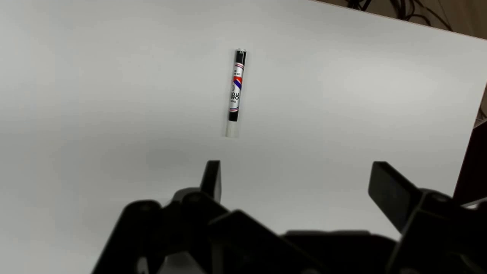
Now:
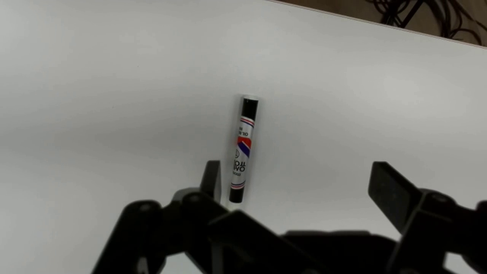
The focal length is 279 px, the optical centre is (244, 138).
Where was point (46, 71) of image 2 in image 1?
[111, 32]
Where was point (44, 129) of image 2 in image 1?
[109, 70]
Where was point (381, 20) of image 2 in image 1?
[347, 7]
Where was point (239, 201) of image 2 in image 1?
[236, 120]
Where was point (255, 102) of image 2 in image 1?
[244, 53]
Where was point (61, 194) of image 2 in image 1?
[119, 115]
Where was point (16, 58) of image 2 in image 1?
[92, 23]
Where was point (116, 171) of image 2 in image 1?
[155, 100]
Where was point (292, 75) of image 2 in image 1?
[268, 36]
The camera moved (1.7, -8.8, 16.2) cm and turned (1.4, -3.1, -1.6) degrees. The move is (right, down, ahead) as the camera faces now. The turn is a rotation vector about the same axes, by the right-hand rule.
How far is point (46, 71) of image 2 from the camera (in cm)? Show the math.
Same point in image 1: (111, 32)
Lens distortion: small
With the camera's turn undone = (111, 32) rotated by (-1.4, 3.1, 1.6) degrees = (133, 39)
Disparity in x = 133 - 46 = 87 px
Pixels from centre = 133 - 244 = -111 px
Depth = (focal length · move right - pixels from centre · move ahead) / disparity = (279 · 1.7 - (-111) · 16.2) / 87 = (474.3 - (-1798.2)) / 87 = 2272.5 / 87 = 26.1 cm
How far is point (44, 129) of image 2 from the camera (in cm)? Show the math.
Same point in image 1: (109, 70)
Lens distortion: small
With the camera's turn undone = (109, 70) rotated by (-1.4, 3.1, 1.6) degrees = (130, 75)
Disparity in x = 130 - 44 = 86 px
Pixels from centre = 130 - 244 = -114 px
Depth = (focal length · move right - pixels from centre · move ahead) / disparity = (279 · 1.7 - (-114) · 16.2) / 86 = (474.3 - (-1846.8)) / 86 = 2321.1 / 86 = 27.0 cm
